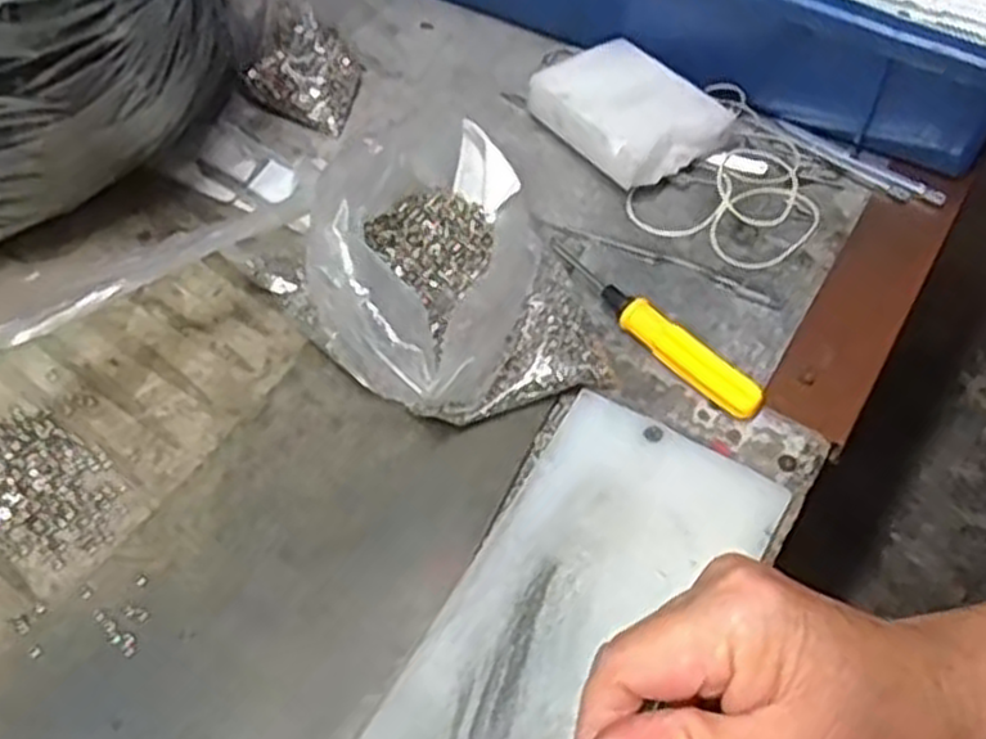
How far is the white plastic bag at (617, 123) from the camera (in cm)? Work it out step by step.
Edge pixels: (559, 61), (690, 164)
Actual span parallel to the image plane ≈ 8.0 cm
Apparent span = √((690 − 559)² + (164 − 61)²) = 167 px
Focal length ≈ 980 px
Distance from the camera = focal length × actual span / apparent span = 980 × 8.0 / 167 = 46.9 cm
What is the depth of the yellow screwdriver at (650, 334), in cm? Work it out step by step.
Edge pixels: (554, 252), (760, 409)
Actual span parallel to the image plane ≈ 11.0 cm
Apparent span = √((760 − 554)² + (409 − 252)²) = 259 px
Distance from the camera = focal length × actual span / apparent span = 980 × 11.0 / 259 = 41.6 cm
